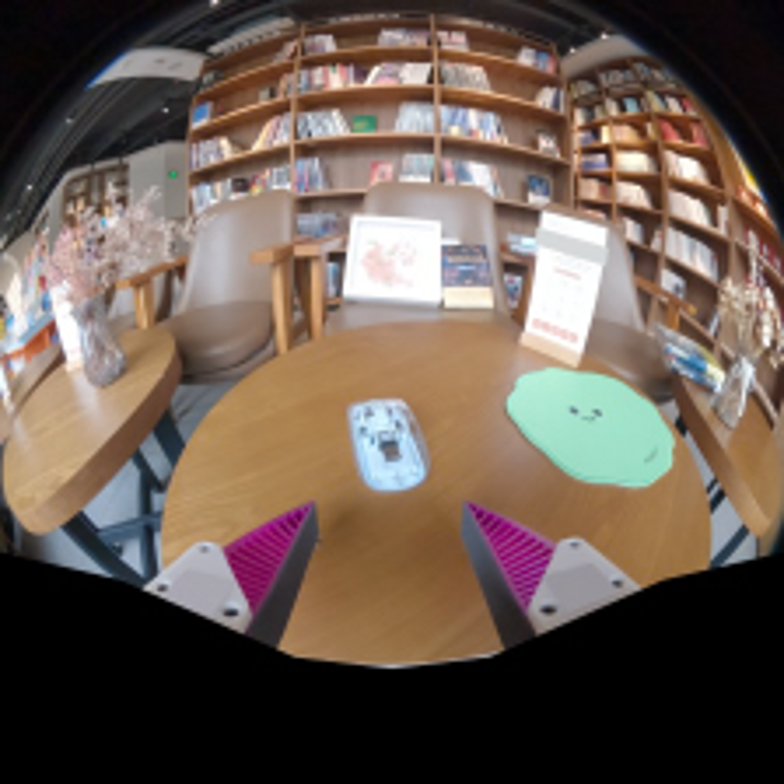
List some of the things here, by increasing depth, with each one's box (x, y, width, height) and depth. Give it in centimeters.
1. green mouse pad: [508, 368, 168, 118], 29.3 cm
2. white sign stand: [518, 210, 91, 158], 35.2 cm
3. brown leather chair: [546, 203, 147, 199], 79.7 cm
4. brown leather chair: [158, 189, 136, 193], 82.4 cm
5. dark blue book: [441, 245, 53, 63], 88.2 cm
6. brown leather chair: [326, 182, 182, 150], 89.9 cm
7. white picture frame: [343, 214, 98, 94], 89.9 cm
8. dark blue book: [528, 175, 25, 31], 152.2 cm

